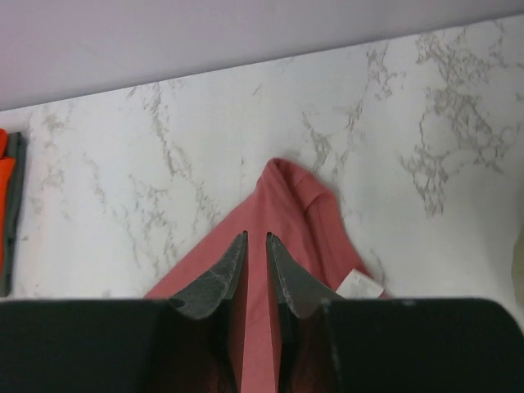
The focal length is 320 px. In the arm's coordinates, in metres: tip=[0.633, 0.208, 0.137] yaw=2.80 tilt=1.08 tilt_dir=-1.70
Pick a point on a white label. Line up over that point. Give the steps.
White label: at (360, 284)
Spot straight below the gripper: (307, 246)
Gap right in the image ≈ 0.036 m
Gap up in the image ≈ -0.029 m
Image right, in the arm's axes = (cos(yaw), sin(yaw)) = (cos(2.80), sin(2.80)) = (-0.942, 0.335)
Image up, in the arm's axes = (-sin(yaw), cos(yaw)) = (-0.335, -0.942)
Move = gap right · image right + gap up · image up = 0.036 · (-0.942, 0.335) + (-0.029) · (-0.335, -0.942) = (-0.024, 0.039) m
New position = tip + move = (0.633, 0.208) + (-0.024, 0.039) = (0.609, 0.247) m
Distance to move = √((-0.024)² + 0.039²) = 0.046 m
Lined up before the move (within 0.02 m)? 0.046 ≥ 0.02, so no
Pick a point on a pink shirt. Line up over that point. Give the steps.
Pink shirt: at (311, 213)
Spot straight below the gripper: (307, 246)
Gap right in the image ≈ 0.001 m
Gap up in the image ≈ 0.026 m
Image right, in the arm's axes = (cos(yaw), sin(yaw)) = (cos(2.80), sin(2.80)) = (-0.942, 0.335)
Image up, in the arm's axes = (-sin(yaw), cos(yaw)) = (-0.335, -0.942)
Move = gap right · image right + gap up · image up = 0.001 · (-0.942, 0.335) + 0.026 · (-0.335, -0.942) = (-0.010, -0.024) m
New position = tip + move = (0.633, 0.208) + (-0.010, -0.024) = (0.623, 0.184) m
Distance to move = √((-0.010)² + (-0.024)²) = 0.026 m
Lined up before the move (within 0.02 m)? 0.026 ≥ 0.02, so no
